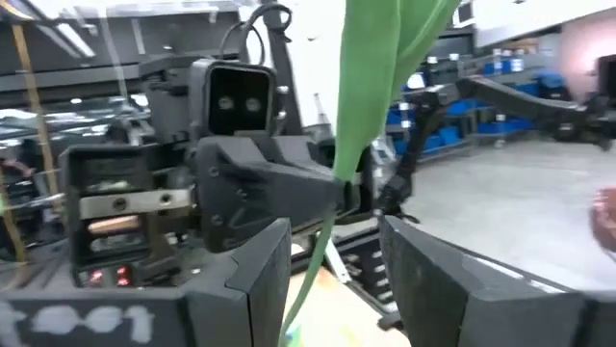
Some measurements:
The distance from the camera to the point at (x=92, y=190) comes out to 0.14 metres.
The camera sees the point at (x=27, y=150) at a depth of 3.68 metres.
The point at (x=92, y=190) and the point at (x=535, y=261) sit about 2.59 metres from each other.
Between the point at (x=35, y=47) and the point at (x=535, y=261), the one closer to the camera is the point at (x=535, y=261).
The image puts the point at (x=136, y=209) at a depth of 0.15 metres.
Of the two, the point at (x=493, y=231) and the point at (x=295, y=102), the one nearest the camera is the point at (x=295, y=102).
